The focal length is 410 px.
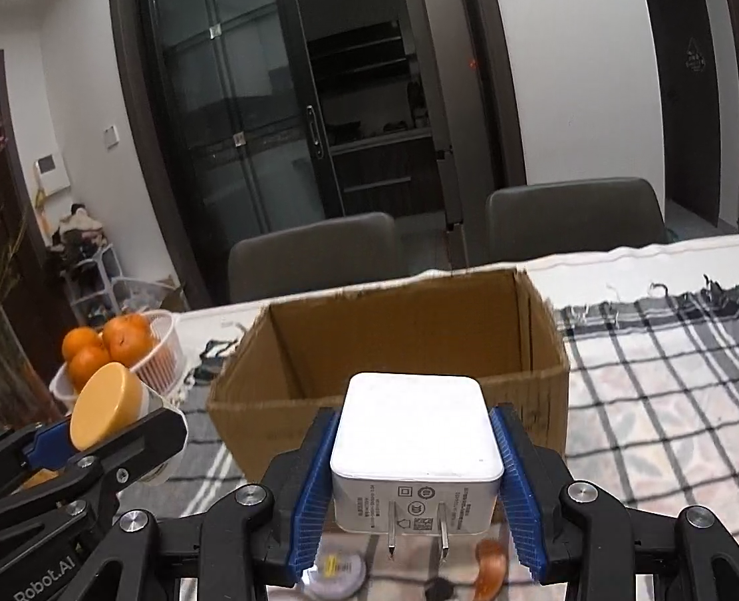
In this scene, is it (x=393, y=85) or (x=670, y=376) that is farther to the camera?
(x=393, y=85)

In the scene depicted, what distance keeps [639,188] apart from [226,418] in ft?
2.648

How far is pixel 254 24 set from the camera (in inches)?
52.59

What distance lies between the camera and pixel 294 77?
1413 mm

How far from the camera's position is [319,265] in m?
0.785

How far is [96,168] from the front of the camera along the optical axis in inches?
62.66

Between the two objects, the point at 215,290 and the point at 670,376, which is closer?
the point at 670,376

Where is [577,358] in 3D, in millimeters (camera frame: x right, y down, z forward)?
(236, 66, 423)

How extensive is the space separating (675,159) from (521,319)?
3568 millimetres

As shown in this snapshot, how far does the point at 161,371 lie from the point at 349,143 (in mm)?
3086

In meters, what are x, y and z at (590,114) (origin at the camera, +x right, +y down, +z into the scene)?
(0.783, -0.687, 1.222)

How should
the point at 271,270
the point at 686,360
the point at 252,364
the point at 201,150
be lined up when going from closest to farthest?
the point at 252,364 → the point at 686,360 → the point at 271,270 → the point at 201,150

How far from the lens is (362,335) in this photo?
0.371 m

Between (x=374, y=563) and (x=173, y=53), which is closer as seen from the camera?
(x=374, y=563)

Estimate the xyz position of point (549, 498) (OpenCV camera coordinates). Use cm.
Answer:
(3.6, 4.1, 7.1)

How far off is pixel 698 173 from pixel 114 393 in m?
3.562

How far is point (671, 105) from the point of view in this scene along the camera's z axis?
246.8cm

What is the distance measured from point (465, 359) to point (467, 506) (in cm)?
28.2

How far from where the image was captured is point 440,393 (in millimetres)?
119

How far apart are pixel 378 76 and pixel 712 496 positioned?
370.7cm

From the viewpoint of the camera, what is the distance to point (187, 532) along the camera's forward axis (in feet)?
0.231

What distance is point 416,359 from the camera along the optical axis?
14.77 inches

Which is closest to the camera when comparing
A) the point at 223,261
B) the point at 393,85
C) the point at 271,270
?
the point at 271,270
